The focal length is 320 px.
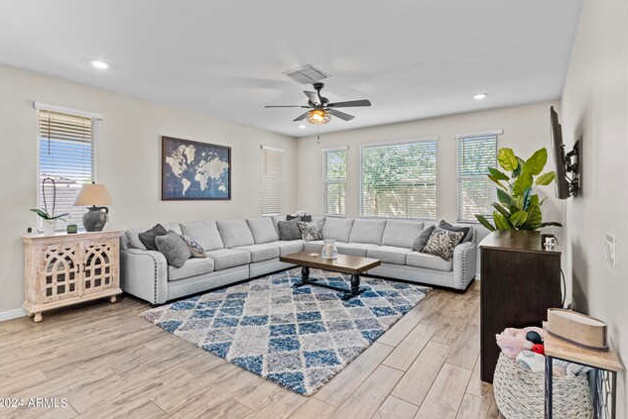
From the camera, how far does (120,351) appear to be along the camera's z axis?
2668 mm

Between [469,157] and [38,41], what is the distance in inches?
215

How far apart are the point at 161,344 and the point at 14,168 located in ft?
8.32

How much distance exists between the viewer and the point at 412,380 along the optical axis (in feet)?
7.37

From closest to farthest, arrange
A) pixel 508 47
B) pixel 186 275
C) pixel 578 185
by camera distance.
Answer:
pixel 578 185 → pixel 508 47 → pixel 186 275

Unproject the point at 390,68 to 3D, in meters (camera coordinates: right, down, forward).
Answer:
(0.80, -1.48, 3.42)

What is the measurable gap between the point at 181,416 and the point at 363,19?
9.71 ft

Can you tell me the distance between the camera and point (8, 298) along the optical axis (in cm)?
343

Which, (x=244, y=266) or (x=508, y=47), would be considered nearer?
(x=508, y=47)

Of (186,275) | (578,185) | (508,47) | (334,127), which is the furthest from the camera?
(334,127)

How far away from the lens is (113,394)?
6.85ft

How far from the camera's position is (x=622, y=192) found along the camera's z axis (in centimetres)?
124

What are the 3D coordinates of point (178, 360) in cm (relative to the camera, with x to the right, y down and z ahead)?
(-106, 118, 253)

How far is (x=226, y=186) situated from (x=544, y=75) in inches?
186

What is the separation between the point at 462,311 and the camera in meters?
3.61

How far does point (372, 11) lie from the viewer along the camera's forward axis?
2382 mm

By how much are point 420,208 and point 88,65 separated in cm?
502

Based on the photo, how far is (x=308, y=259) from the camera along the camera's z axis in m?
4.31

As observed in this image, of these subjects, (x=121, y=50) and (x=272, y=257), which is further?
(x=272, y=257)

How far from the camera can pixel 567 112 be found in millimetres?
3425

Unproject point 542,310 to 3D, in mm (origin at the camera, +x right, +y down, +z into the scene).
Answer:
(1422, 631, 2023)

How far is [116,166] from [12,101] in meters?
1.18

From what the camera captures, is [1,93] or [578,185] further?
[1,93]
